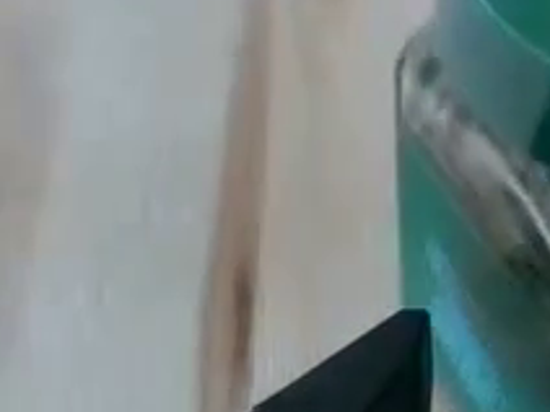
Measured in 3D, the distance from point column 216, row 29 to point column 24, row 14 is 5 cm.
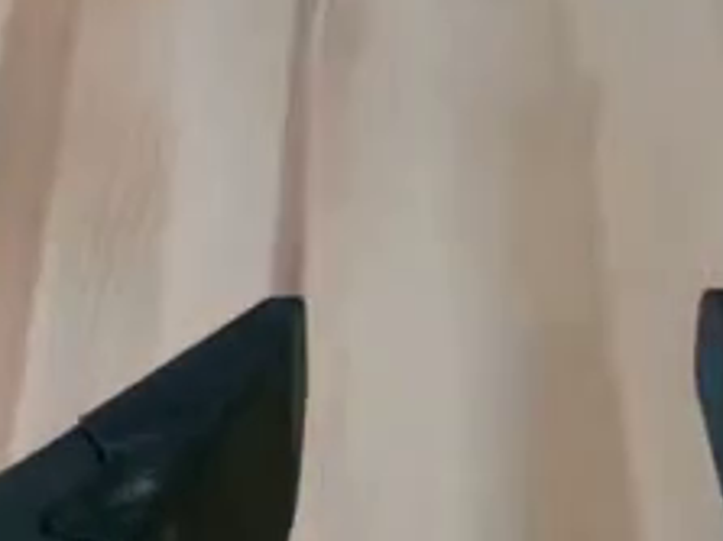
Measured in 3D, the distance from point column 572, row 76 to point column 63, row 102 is 18 cm.
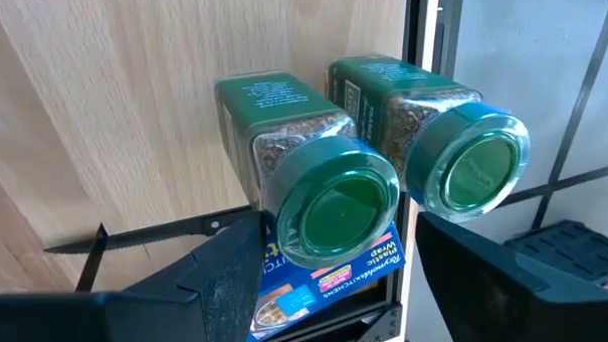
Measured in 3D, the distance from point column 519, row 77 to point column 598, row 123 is 71 cm.
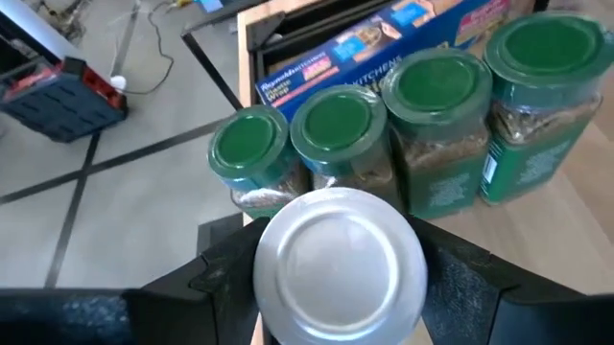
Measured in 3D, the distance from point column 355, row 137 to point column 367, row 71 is 20 cm.
